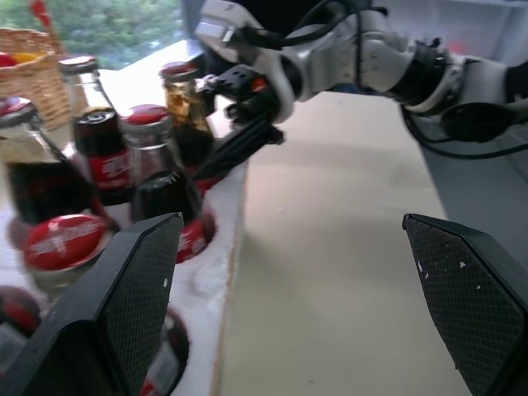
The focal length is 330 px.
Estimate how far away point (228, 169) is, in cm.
25.6
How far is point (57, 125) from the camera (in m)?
0.445
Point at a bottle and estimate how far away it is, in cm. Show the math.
Pixel: (163, 189)
Opposite edges: (127, 114), (190, 258)
Size in the image = √((190 − 127)² + (258 − 114)²) = 157 px
Physical size ≈ 9.3 cm
Distance from the camera = focal length × physical size ÷ size in the image = 330 × 9.3 ÷ 157 = 19.5 cm
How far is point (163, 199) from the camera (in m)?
0.190
